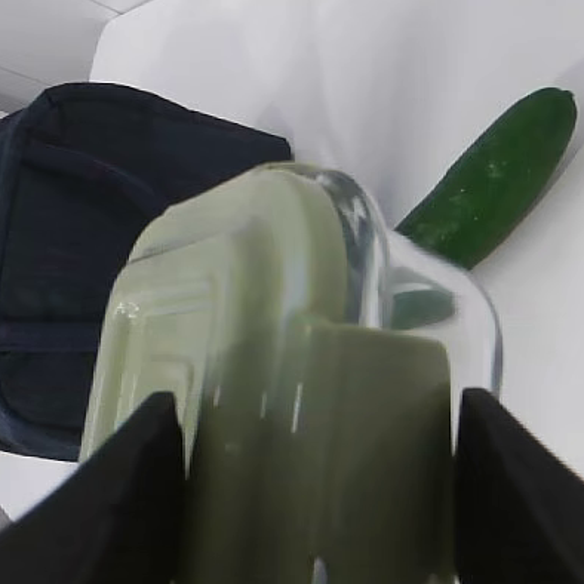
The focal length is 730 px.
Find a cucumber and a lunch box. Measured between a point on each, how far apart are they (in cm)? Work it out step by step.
Cucumber: at (489, 181), depth ≈ 34.1 cm
Lunch box: at (291, 449), depth ≈ 10.4 cm
Offset across the image ≈ 11.0 cm
Depth offset = 34.1 - 10.4 = 23.7 cm
Total distance = √(offset across the image² + depth offset²) = √(11.0² + 23.7²) = 26.1 cm
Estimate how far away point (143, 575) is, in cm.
9.3
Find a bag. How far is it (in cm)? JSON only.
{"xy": [68, 242], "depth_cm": 40.8}
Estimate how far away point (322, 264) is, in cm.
11.4
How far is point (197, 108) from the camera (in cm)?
68.9
